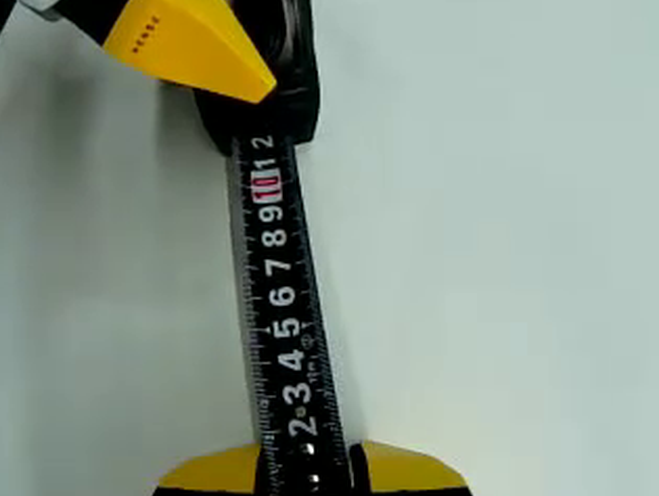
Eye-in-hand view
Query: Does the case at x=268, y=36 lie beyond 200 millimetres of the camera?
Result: No
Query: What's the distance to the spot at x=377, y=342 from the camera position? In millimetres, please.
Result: Approx. 141 millimetres
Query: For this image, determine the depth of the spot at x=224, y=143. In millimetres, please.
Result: Approx. 160 millimetres
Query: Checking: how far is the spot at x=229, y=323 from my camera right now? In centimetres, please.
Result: Approx. 14.4 centimetres
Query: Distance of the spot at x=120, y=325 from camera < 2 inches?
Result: No
